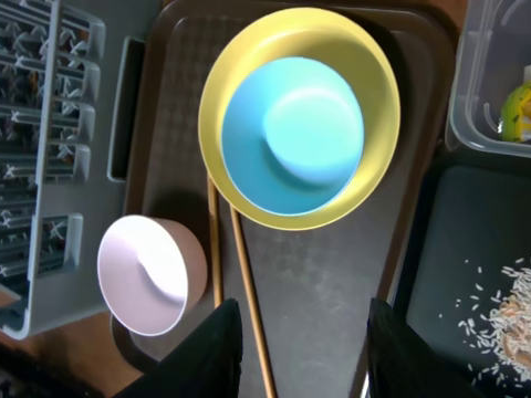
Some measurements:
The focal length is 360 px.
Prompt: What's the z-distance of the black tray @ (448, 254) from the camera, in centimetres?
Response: Close to 27.9 cm.

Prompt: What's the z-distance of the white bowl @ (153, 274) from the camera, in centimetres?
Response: Close to 39.7 cm.

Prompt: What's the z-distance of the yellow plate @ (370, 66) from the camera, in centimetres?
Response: Close to 28.5 cm.

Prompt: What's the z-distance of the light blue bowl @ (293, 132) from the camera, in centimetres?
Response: Close to 32.0 cm.

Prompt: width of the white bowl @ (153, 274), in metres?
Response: I'd say 0.117 m.

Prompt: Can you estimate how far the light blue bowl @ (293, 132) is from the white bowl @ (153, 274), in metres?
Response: Around 0.227 m, point to point.

